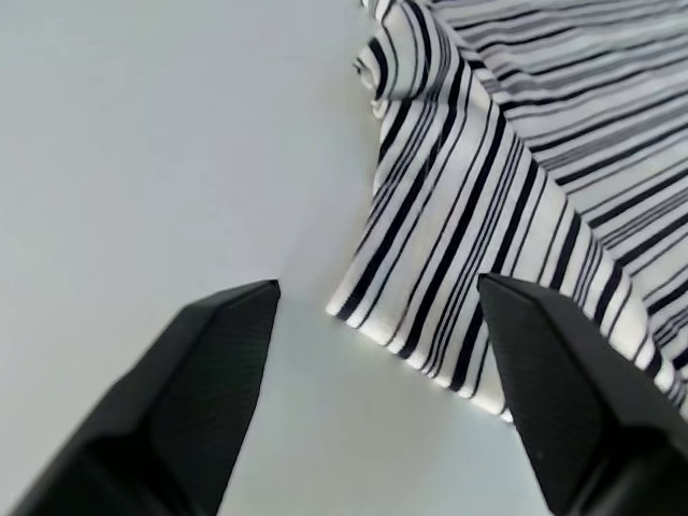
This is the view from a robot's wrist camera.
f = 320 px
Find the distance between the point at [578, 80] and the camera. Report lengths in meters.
0.168 m
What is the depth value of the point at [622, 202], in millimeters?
152 mm
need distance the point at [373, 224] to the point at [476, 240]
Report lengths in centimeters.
4.1 cm
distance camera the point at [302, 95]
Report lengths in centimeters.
12.2 cm
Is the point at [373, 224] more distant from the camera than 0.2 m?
nope
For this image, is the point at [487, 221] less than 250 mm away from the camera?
yep
